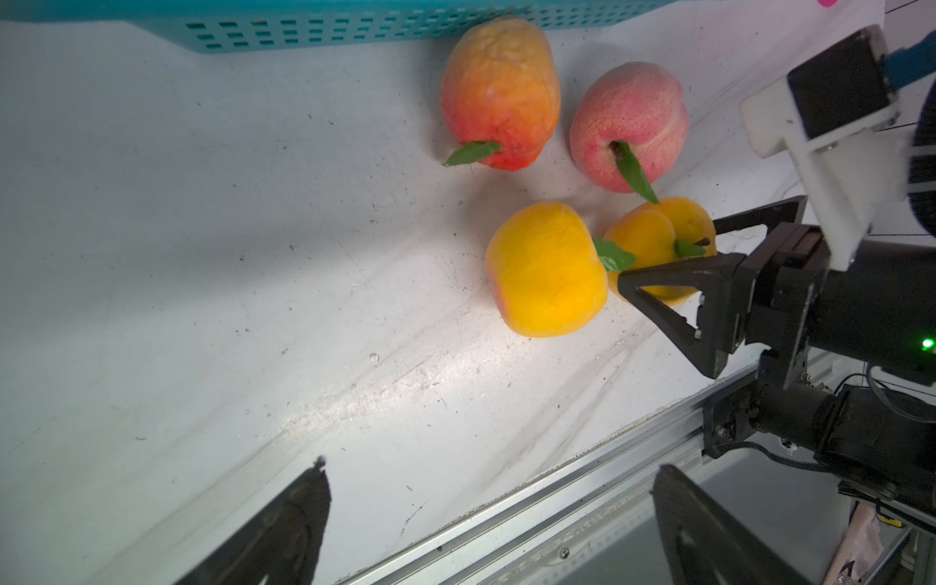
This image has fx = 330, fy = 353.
A gripper closing on the reddish peach seen at (632, 108) needs an opening of about 7 cm.
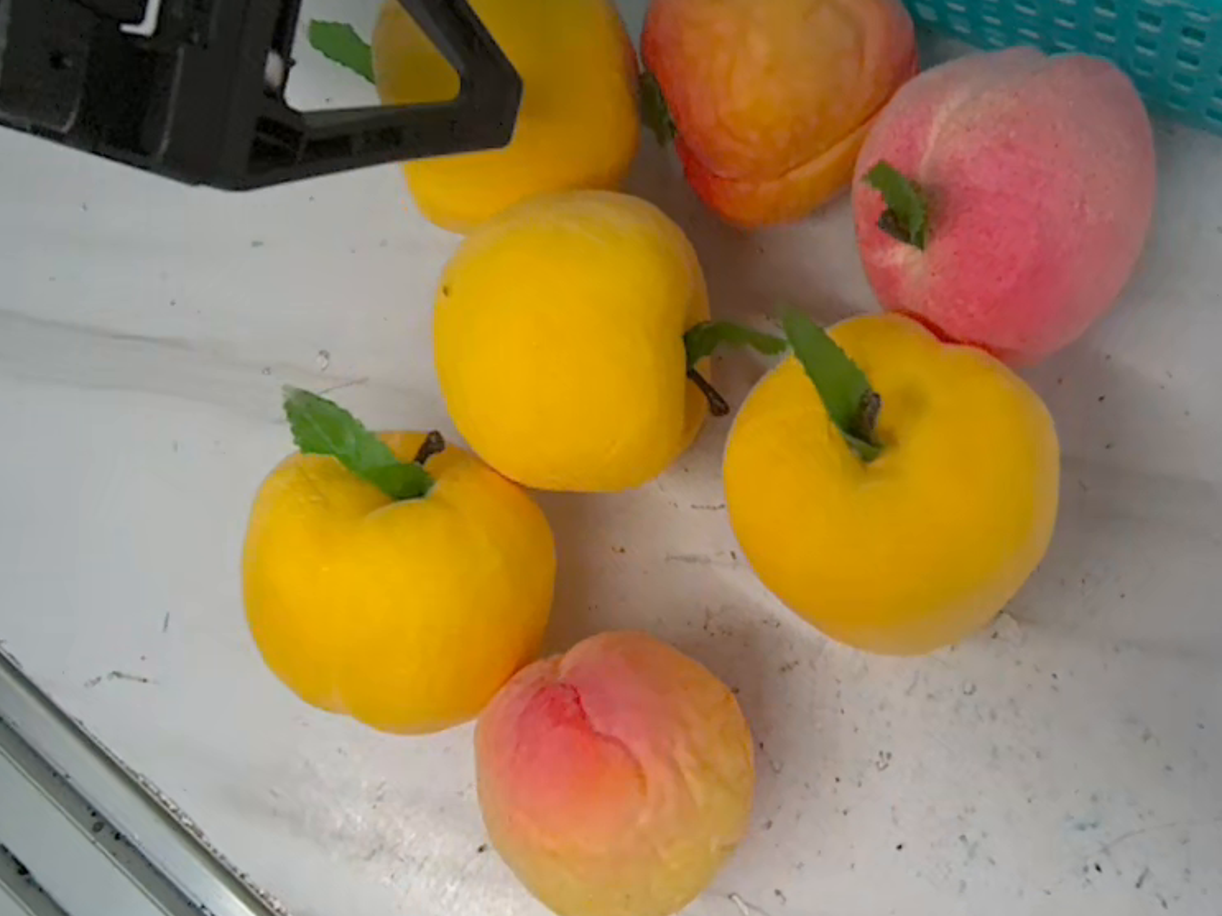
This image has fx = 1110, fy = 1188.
A gripper closing on the pink peach seen at (615, 740) needs an opening of about 6 cm.
